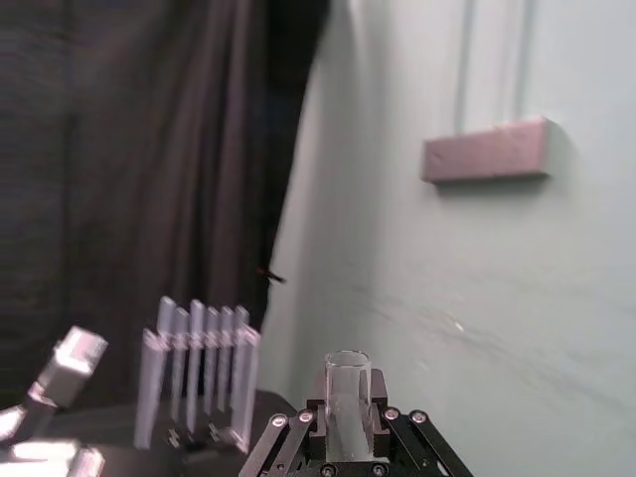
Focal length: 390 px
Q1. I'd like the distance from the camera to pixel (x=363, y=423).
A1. around 147 millimetres

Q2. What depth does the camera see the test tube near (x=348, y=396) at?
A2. around 147 millimetres

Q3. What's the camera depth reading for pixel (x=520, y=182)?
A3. around 710 millimetres

